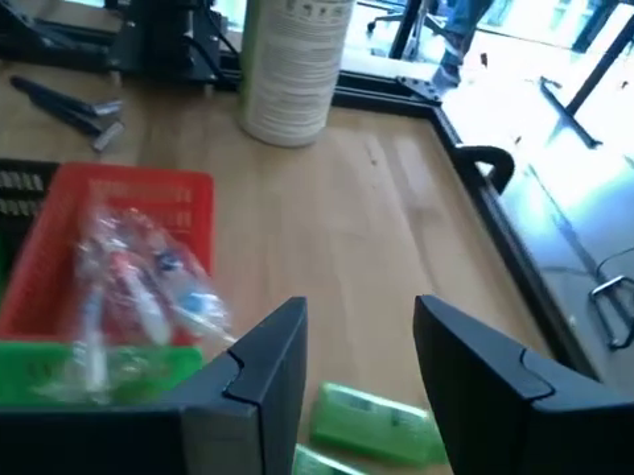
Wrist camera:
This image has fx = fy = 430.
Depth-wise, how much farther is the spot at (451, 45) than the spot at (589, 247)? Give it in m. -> 0.82 meters farther.
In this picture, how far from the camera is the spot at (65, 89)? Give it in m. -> It's 0.48 meters away.
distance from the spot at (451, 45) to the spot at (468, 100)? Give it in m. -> Somewhere around 0.40 meters.
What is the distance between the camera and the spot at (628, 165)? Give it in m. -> 2.59 meters from the camera.
